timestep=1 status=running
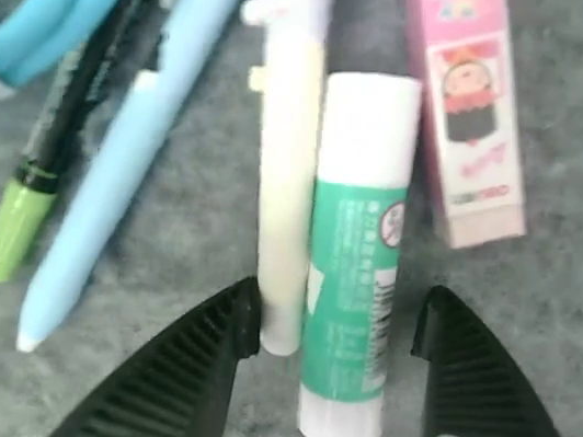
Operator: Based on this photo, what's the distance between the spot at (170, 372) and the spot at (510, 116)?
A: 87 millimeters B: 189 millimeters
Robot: A: 87 millimeters
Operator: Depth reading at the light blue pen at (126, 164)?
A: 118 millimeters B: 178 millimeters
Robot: A: 118 millimeters
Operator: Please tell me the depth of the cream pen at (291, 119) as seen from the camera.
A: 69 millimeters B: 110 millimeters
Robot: B: 110 millimeters
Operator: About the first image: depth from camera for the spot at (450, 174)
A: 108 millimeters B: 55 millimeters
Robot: A: 108 millimeters
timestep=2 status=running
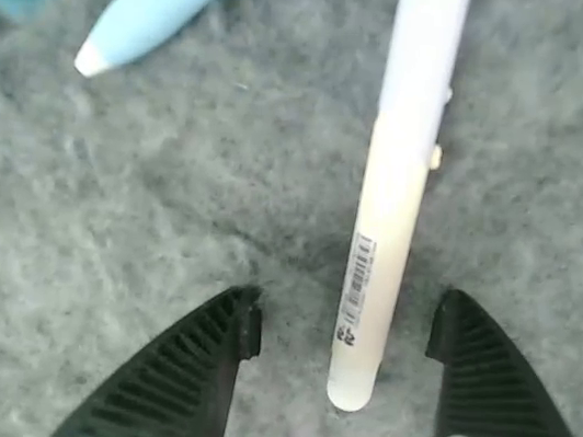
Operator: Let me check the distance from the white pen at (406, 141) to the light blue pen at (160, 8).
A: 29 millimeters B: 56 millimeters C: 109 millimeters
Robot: B: 56 millimeters
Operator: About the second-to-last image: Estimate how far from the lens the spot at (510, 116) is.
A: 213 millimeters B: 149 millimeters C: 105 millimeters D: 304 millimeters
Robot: C: 105 millimeters
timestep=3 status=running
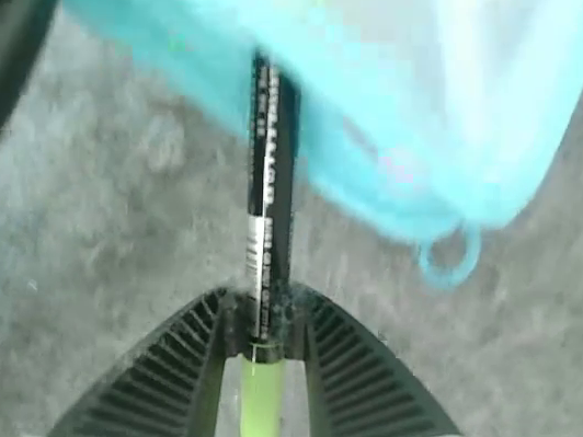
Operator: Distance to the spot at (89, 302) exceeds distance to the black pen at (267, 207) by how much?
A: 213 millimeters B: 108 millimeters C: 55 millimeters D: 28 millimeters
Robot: B: 108 millimeters
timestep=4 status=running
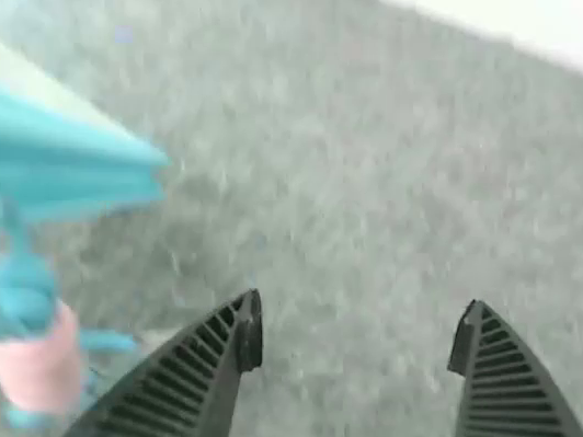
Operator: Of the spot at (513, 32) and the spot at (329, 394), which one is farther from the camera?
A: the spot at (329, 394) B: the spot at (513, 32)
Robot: B: the spot at (513, 32)
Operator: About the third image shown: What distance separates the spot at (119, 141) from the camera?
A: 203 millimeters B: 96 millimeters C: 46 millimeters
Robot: A: 203 millimeters
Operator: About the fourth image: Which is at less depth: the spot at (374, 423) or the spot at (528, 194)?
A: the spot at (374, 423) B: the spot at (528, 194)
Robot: A: the spot at (374, 423)
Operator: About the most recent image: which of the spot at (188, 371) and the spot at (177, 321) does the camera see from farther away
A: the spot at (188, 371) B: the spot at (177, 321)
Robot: B: the spot at (177, 321)
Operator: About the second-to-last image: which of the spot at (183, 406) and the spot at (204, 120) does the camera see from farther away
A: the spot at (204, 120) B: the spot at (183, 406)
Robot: A: the spot at (204, 120)
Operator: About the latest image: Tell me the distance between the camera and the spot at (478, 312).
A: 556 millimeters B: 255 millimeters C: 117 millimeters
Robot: C: 117 millimeters
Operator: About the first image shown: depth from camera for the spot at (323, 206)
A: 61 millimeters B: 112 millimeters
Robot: B: 112 millimeters
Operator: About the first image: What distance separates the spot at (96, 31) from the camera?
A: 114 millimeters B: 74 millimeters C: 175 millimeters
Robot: A: 114 millimeters
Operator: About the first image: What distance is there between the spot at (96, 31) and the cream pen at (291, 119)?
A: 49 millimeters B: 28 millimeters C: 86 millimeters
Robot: A: 49 millimeters
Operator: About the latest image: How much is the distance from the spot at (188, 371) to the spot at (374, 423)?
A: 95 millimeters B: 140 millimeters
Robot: B: 140 millimeters
